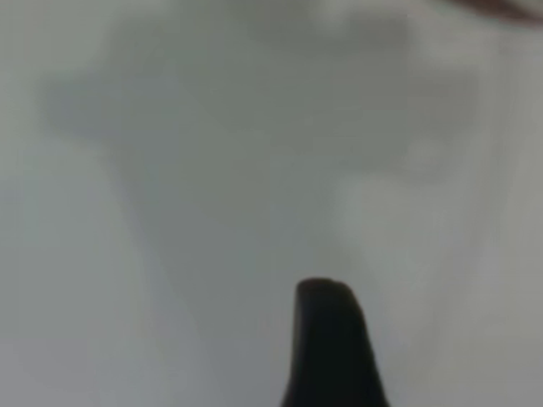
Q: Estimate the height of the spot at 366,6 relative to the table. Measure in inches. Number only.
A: 0.0
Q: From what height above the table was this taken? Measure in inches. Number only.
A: 12.9
